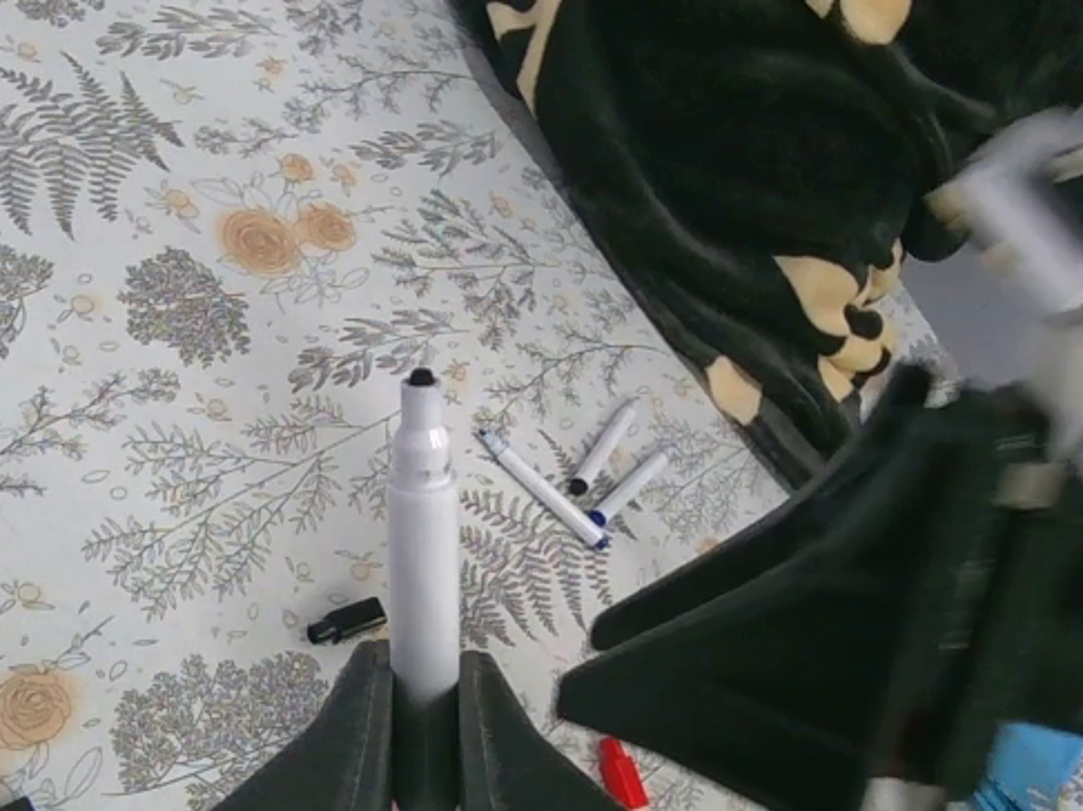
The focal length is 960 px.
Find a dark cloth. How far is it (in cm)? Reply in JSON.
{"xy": [754, 123], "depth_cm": 54.0}
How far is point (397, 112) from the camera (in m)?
0.554
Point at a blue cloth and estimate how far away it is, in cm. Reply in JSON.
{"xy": [1030, 774], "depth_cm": 55.1}
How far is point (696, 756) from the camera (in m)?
0.242
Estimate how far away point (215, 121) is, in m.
0.490
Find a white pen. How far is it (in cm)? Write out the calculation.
Pixel: (518, 468)
Edges: (477, 431), (604, 546)
Span in pixels = sqrt((604 - 477)**2 + (546 - 431)**2) = 171 px
True span ~ 8.7 cm
Depth = focal length * true span / span in pixels = 960 * 8.7 / 171 = 48.8 cm
